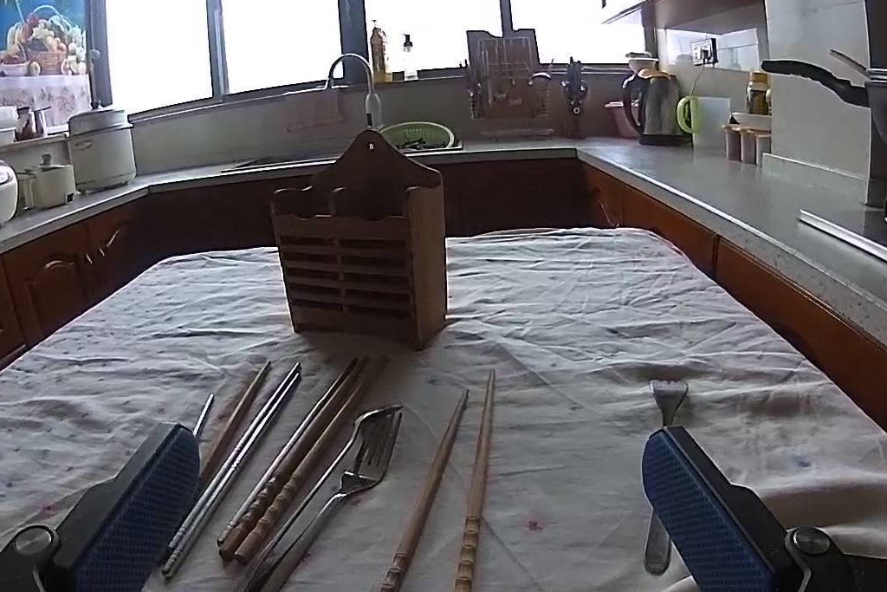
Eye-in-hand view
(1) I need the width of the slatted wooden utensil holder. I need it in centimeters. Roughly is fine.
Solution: 16 cm
